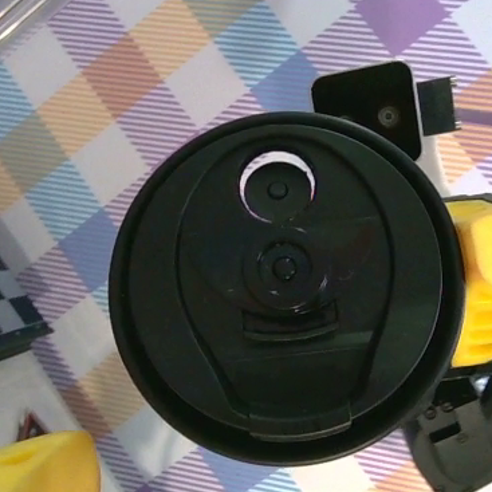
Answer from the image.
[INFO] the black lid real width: 8.3 cm
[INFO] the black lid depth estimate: 11.7 cm
